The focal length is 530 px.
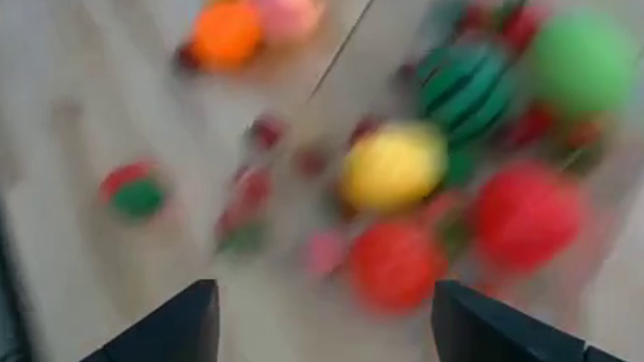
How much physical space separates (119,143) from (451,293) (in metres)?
0.374

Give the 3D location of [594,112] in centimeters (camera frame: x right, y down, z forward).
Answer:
(16.1, -4.0, 32.3)

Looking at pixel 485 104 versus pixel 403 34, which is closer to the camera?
pixel 485 104

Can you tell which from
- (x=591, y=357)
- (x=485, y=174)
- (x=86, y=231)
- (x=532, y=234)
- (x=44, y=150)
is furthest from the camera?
(x=44, y=150)

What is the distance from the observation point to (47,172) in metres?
0.423

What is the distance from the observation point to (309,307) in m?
0.347

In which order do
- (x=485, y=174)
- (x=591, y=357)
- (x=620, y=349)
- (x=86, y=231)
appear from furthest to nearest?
(x=86, y=231) > (x=485, y=174) > (x=620, y=349) > (x=591, y=357)

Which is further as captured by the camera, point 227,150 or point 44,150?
point 44,150

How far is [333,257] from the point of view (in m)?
0.334

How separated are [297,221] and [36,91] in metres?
0.274

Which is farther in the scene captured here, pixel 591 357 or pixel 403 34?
pixel 403 34

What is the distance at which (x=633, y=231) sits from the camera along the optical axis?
32.9cm

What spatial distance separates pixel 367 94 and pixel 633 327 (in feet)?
0.736

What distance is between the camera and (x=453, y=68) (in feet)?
1.062

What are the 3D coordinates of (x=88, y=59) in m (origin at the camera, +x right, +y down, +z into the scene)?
(-0.205, -0.107, 0.458)

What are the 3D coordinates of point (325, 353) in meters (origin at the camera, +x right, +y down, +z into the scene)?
(0.002, 0.111, 0.335)

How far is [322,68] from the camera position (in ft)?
1.338

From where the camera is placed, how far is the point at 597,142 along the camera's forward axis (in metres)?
0.319

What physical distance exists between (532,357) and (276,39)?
1.210ft

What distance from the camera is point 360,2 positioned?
42.2cm

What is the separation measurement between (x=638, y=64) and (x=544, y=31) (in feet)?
0.245

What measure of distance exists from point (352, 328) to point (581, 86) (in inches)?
7.93

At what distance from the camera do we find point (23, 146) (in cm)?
43.7
